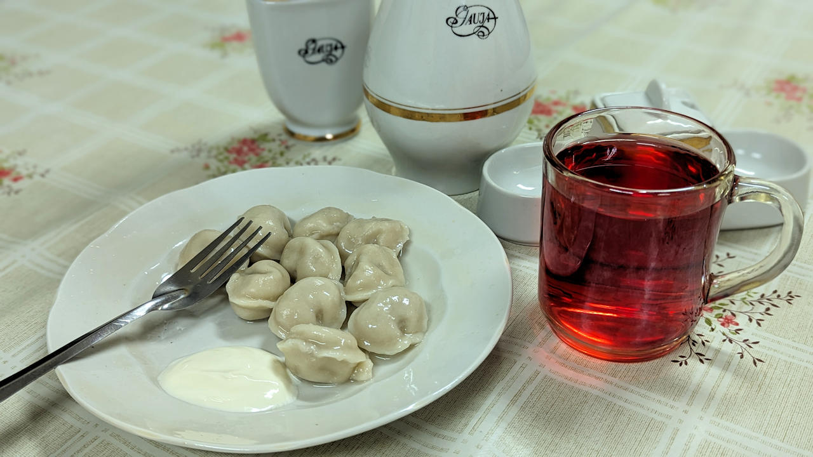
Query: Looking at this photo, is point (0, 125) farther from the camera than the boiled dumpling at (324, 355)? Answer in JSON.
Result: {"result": true}
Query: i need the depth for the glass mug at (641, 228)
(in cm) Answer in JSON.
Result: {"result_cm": 41.6}
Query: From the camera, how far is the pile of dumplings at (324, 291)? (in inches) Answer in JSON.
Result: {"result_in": 18.4}
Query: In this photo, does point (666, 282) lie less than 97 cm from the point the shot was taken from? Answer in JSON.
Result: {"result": true}
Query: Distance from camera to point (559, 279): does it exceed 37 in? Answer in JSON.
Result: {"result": false}
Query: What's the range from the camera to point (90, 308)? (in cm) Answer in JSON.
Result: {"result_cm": 46.9}
